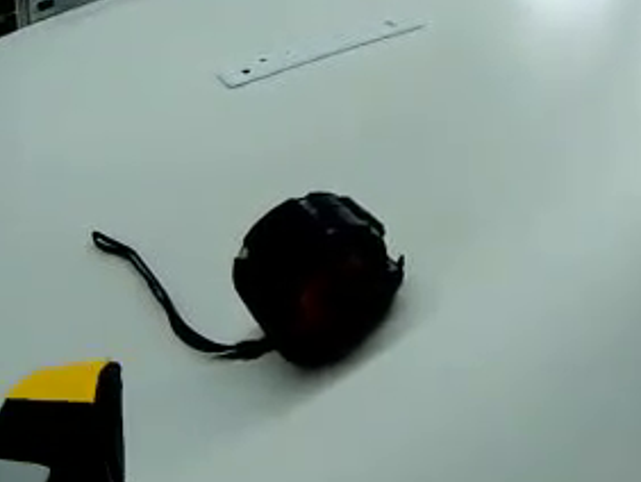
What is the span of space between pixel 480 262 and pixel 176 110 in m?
0.36

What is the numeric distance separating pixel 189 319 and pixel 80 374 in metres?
0.21

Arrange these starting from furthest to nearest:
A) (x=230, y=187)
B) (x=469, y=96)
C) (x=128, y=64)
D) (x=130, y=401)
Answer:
(x=128, y=64) → (x=469, y=96) → (x=230, y=187) → (x=130, y=401)

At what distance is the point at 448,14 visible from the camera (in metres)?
0.66

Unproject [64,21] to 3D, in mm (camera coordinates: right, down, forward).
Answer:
(-539, -399, 798)

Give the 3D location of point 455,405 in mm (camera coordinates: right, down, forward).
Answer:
(71, 95, 252)

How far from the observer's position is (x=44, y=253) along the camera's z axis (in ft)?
1.18

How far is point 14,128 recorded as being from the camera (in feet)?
1.67

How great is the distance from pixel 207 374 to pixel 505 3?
2.422 ft

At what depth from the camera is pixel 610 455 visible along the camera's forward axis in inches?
8.32

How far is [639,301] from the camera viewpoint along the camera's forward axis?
275 millimetres

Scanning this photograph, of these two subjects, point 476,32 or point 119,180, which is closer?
point 119,180

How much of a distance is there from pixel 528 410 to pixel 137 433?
0.22 meters

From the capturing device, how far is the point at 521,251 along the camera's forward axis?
32.3cm

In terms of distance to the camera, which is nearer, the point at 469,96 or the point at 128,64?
the point at 469,96

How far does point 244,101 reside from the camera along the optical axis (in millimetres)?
500

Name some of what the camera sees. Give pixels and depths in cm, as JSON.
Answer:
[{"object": "tape measure", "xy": [314, 276], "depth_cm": 24.2}]

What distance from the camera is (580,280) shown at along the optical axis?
0.30m
